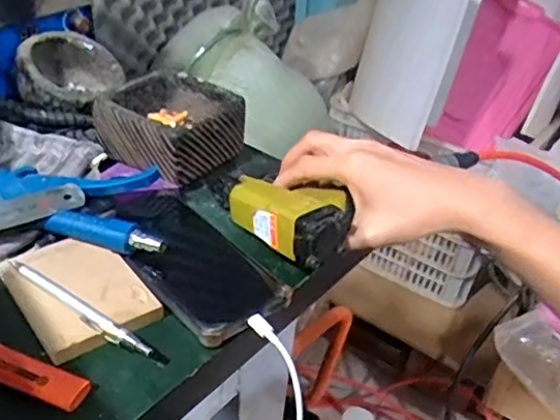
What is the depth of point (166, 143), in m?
0.529
